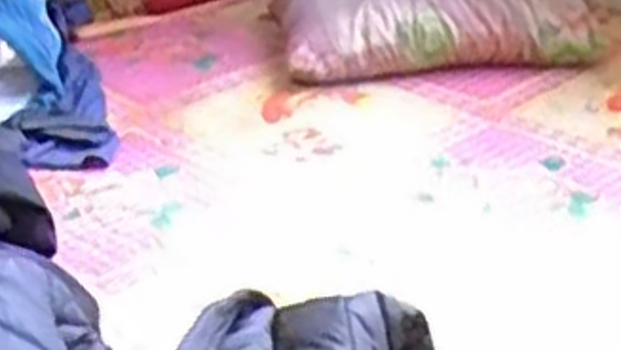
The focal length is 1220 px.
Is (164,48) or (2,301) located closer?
(2,301)

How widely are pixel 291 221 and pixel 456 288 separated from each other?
0.22 m

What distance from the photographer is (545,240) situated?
138.6cm

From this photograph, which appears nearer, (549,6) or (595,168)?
(595,168)

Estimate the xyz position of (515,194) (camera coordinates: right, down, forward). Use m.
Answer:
(0.244, 0.023, 1.467)

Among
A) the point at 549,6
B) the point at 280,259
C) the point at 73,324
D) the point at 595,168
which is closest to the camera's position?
the point at 73,324

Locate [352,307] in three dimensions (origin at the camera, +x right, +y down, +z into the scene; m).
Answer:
(0.032, 0.101, 0.945)

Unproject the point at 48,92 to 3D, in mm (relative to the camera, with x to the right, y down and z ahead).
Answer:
(-362, -114, 1657)

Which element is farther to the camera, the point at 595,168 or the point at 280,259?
the point at 595,168

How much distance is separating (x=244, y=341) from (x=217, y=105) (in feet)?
2.76

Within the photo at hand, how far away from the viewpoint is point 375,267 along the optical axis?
134.2cm

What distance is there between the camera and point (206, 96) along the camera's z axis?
174.6 cm

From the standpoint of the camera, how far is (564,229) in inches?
55.25

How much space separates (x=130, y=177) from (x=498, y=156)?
1.509 ft

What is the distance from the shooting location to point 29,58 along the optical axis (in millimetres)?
1632

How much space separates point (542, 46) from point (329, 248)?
611 millimetres

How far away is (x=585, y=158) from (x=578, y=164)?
0.02 meters

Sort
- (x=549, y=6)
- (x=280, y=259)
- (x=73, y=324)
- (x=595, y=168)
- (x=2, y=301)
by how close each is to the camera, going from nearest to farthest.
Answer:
(x=2, y=301) → (x=73, y=324) → (x=280, y=259) → (x=595, y=168) → (x=549, y=6)

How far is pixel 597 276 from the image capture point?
132.2 centimetres

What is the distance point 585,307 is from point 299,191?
1.247 ft

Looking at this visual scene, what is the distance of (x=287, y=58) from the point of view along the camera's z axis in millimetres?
1783

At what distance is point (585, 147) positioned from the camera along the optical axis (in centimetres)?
156.5

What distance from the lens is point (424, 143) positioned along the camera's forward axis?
1577mm
